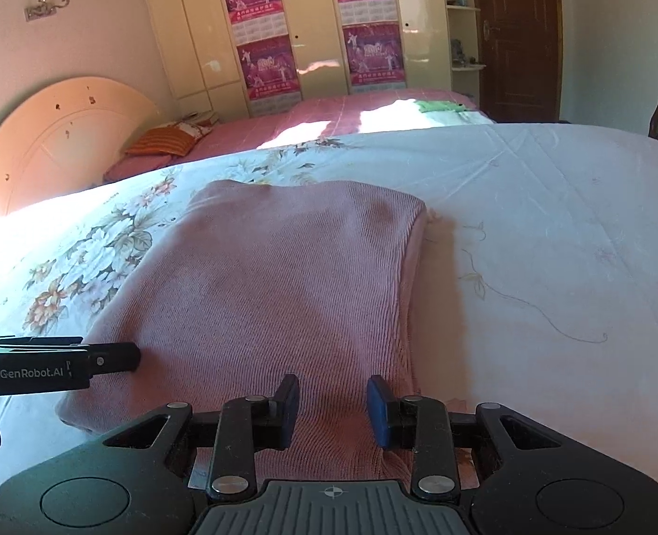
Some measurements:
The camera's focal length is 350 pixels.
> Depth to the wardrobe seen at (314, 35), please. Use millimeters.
Around 2087 mm.
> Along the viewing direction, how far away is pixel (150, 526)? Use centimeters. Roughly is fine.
Around 4 cm.
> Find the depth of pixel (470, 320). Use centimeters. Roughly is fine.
Around 22 cm.
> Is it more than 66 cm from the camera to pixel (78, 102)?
Yep.
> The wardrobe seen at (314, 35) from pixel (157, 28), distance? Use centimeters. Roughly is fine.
Around 120 cm.
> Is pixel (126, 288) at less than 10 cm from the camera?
Nope.
